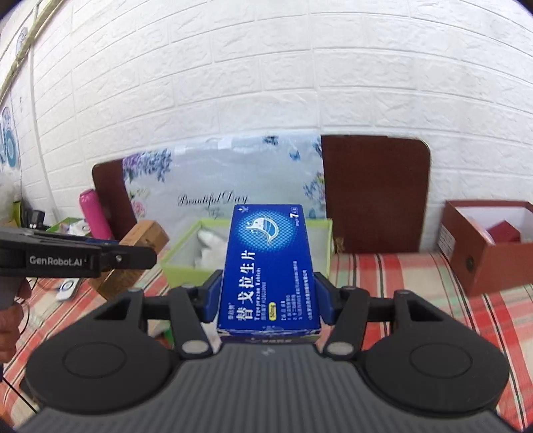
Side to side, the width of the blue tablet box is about 50 mm.
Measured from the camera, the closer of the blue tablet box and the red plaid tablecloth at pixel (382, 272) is the blue tablet box.
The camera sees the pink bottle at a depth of 573 mm.
